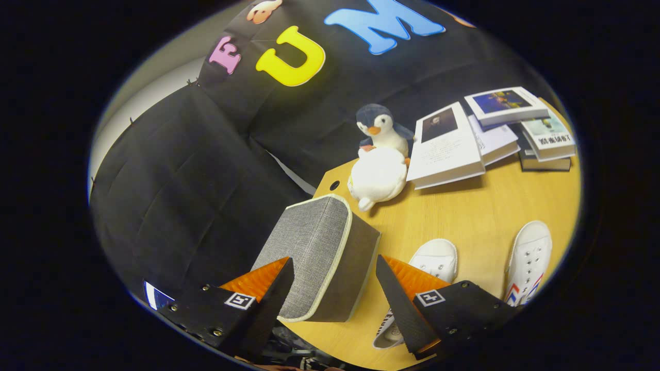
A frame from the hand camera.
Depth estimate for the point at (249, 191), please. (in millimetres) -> 993mm
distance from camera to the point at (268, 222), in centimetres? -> 102.1cm
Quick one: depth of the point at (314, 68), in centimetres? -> 49.1cm
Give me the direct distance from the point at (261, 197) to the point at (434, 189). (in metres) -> 0.988m
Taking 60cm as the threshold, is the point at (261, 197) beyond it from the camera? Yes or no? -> yes
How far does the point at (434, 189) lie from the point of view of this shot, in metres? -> 0.345m
